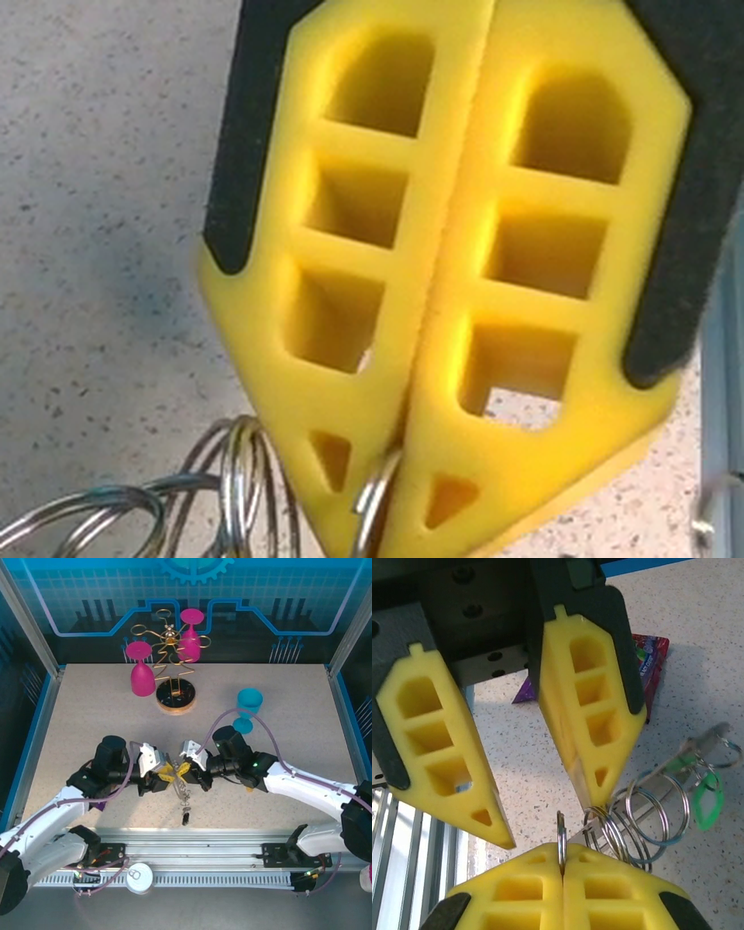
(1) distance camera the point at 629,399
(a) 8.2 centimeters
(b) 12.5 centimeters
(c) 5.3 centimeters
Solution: a
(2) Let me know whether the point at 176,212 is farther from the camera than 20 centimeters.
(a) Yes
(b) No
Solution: a
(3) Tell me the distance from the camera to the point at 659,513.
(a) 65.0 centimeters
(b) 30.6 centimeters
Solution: b
